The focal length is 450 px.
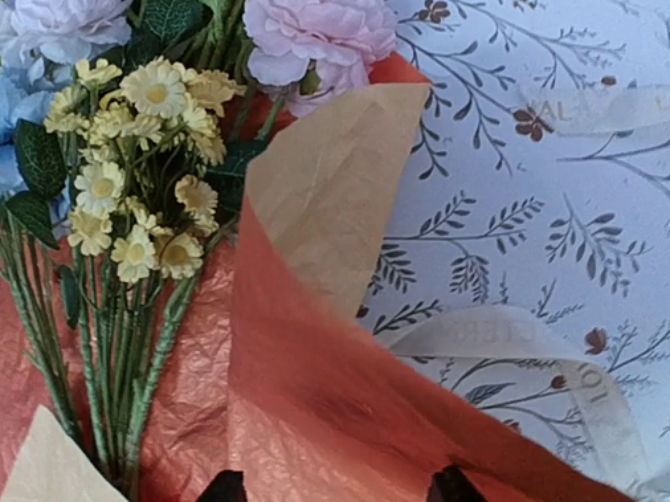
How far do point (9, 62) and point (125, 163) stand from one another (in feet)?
0.36

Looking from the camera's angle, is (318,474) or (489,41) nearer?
(318,474)

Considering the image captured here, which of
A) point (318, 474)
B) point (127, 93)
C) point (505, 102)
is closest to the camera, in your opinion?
point (127, 93)

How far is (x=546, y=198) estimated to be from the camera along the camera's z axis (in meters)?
0.19

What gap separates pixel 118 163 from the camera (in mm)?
162

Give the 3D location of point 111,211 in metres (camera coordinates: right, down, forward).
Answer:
(-0.086, -0.016, 0.159)

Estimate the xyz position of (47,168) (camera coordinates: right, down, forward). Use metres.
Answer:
(-0.138, -0.040, 0.183)

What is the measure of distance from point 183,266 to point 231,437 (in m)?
0.08

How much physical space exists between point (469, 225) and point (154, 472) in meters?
0.21

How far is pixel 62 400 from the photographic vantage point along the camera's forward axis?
0.21 meters

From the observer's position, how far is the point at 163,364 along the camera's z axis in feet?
0.68

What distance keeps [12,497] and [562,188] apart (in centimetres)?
36.1

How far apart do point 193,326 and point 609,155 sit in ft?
0.71

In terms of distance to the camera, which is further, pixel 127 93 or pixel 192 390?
pixel 192 390

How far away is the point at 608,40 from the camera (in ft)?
0.60

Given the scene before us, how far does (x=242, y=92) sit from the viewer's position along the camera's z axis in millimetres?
185

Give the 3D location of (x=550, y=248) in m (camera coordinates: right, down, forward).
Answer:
(0.096, -0.001, 0.185)

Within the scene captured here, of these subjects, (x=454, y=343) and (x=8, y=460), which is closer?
(x=454, y=343)

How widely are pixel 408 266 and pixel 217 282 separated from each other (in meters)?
0.09

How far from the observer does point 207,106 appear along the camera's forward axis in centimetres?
16.0

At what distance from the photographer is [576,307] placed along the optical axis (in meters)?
0.18

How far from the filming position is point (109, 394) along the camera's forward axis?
20.1 centimetres

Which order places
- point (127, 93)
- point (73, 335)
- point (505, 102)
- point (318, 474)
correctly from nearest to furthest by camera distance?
point (127, 93)
point (318, 474)
point (505, 102)
point (73, 335)
